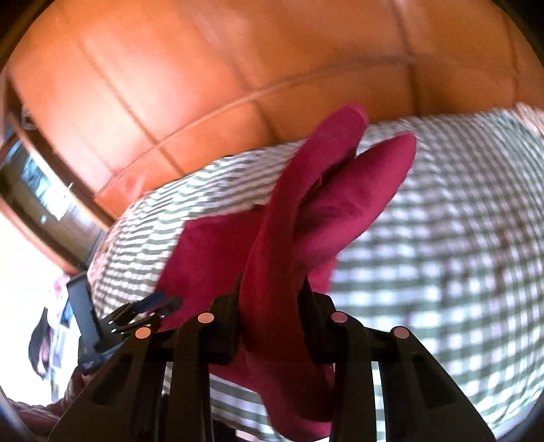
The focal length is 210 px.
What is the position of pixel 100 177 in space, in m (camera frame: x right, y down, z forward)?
(-0.904, -0.264, 0.807)

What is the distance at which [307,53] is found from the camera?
12.97 inches

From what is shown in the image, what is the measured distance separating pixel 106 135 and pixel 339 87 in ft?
2.730

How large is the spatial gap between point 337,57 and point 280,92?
162mm

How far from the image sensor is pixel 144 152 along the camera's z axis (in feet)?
2.112

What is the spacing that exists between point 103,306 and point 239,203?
50.9 cm

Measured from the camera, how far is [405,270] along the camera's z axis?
0.659 ft

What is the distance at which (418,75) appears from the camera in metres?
0.291

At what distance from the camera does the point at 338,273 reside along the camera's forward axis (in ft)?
0.771

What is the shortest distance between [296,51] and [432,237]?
434mm

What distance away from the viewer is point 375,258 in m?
0.225

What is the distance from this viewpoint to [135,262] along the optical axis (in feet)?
1.544

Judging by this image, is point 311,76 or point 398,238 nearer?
point 398,238

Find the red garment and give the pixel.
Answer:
(272, 258)

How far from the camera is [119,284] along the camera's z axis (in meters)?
0.454

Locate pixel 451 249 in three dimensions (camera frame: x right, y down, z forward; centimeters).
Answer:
(21.6, 2.6, 18.4)

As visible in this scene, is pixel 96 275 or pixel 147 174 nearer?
pixel 96 275

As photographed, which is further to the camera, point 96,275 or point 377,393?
point 96,275
